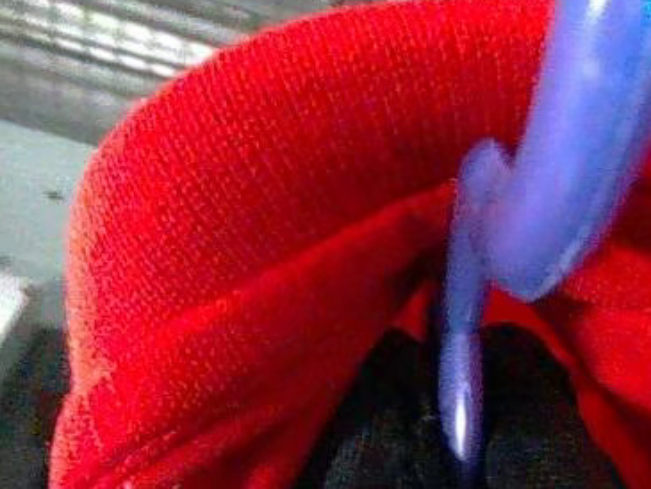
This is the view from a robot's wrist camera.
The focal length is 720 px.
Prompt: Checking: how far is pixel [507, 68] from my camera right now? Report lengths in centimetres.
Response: 6.6

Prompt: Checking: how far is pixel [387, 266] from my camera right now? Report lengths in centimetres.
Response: 7.1

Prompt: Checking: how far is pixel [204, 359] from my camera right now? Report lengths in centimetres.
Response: 6.6

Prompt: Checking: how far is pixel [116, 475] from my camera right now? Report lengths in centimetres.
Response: 6.8

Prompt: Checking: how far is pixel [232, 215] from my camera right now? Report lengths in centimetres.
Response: 6.7

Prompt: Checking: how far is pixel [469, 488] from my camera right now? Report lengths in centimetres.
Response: 6.8

